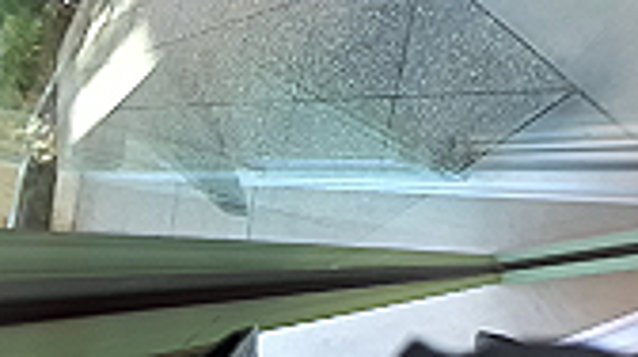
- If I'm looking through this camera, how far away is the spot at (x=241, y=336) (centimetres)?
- The camera sees the spot at (x=241, y=336) at a depth of 12.4 cm.
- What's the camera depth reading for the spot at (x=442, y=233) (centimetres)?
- The distance from the camera to the spot at (x=442, y=233) is 118.0 cm.
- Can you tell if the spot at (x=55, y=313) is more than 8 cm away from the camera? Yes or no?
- yes
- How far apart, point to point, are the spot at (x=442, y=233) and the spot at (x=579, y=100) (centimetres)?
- The distance from the spot at (x=442, y=233) to the spot at (x=579, y=100) is 55.0 cm.
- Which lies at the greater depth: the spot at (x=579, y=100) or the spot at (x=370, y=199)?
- Comparing how far the spot at (x=579, y=100) and the spot at (x=370, y=199) are from the camera, the farther is the spot at (x=370, y=199).
